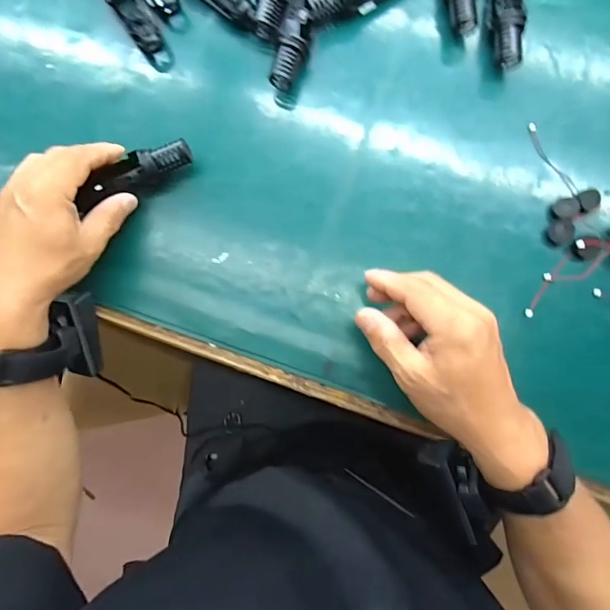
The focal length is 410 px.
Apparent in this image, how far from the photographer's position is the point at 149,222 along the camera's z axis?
0.379m

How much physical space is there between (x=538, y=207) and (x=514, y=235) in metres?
0.033

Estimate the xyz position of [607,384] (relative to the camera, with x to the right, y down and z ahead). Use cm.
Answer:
(26.9, 7.0, 35.6)

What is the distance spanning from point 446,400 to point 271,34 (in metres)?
0.345

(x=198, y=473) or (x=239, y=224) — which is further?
(x=198, y=473)

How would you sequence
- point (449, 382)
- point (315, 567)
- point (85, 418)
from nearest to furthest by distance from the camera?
point (449, 382) < point (315, 567) < point (85, 418)

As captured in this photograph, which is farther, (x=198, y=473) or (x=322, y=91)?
(x=198, y=473)

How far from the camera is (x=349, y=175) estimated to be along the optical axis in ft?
1.233

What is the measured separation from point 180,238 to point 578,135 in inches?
14.83

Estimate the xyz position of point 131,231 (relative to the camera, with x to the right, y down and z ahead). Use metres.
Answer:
(-0.154, -0.067, 0.377)

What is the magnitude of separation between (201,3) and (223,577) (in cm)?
48.4

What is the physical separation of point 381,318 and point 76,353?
0.250 metres

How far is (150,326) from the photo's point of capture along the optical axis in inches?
14.89

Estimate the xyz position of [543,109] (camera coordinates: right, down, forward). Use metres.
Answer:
(0.221, -0.182, 0.361)

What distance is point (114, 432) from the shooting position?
2.315ft

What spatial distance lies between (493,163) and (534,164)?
3.7 cm

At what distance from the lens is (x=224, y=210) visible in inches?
15.07

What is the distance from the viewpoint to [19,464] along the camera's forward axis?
323 mm

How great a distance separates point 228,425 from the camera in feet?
1.779

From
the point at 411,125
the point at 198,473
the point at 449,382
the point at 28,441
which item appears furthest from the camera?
the point at 198,473

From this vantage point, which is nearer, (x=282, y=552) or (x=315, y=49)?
(x=282, y=552)

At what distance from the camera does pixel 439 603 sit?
28.6cm

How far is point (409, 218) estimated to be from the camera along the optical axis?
14.45 inches
